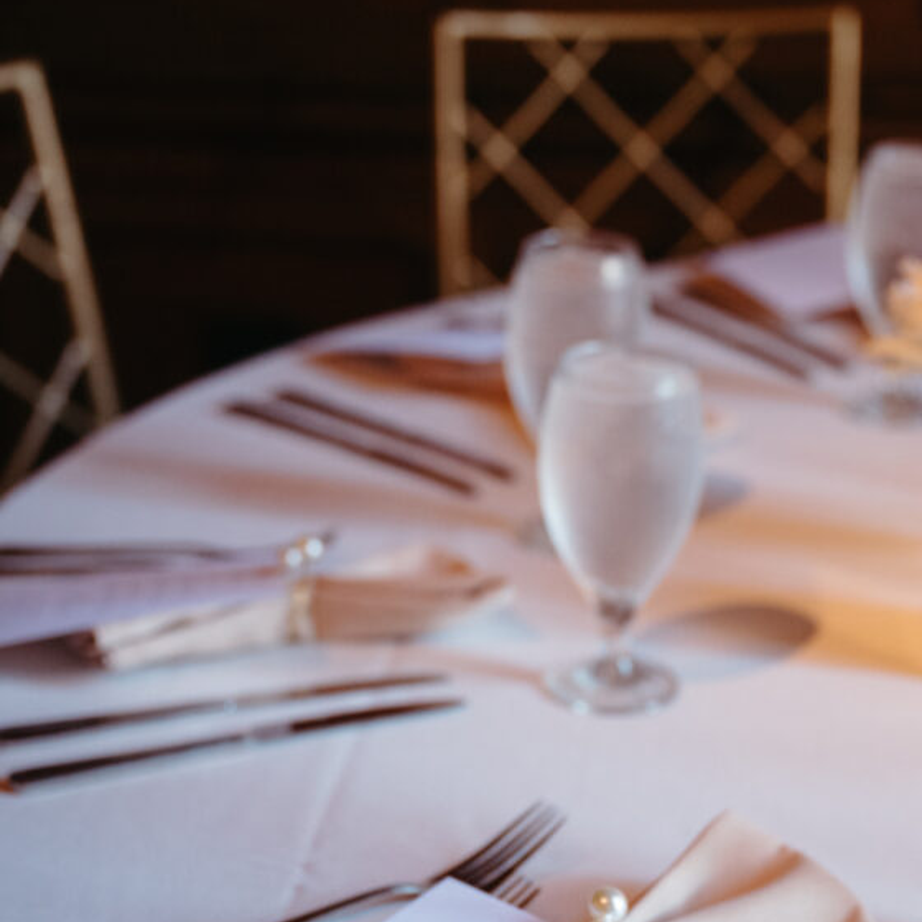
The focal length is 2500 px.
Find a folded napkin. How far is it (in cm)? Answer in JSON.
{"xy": [308, 613], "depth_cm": 130.3}
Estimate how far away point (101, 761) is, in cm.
115.4
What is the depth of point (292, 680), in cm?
126.4
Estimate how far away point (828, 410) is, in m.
1.69
